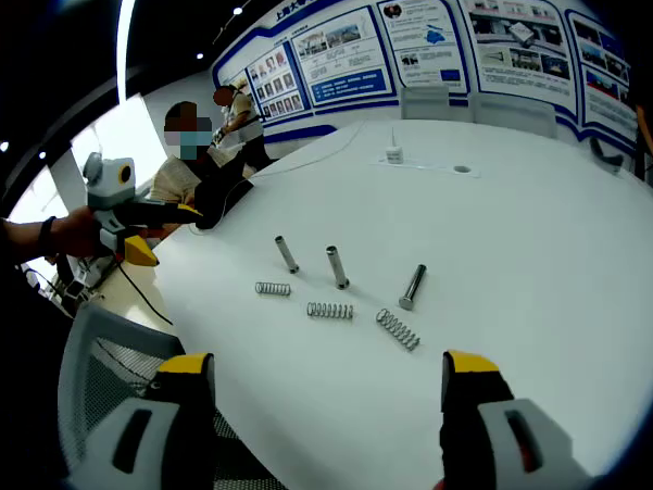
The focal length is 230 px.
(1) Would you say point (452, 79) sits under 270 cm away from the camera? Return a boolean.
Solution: true
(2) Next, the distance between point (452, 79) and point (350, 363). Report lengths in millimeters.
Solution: 2238 mm
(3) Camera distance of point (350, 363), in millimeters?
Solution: 196 mm
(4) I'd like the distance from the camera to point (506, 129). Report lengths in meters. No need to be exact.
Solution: 0.64 m
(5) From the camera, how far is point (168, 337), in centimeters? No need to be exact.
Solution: 27 cm
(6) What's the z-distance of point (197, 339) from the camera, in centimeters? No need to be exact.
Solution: 27 cm
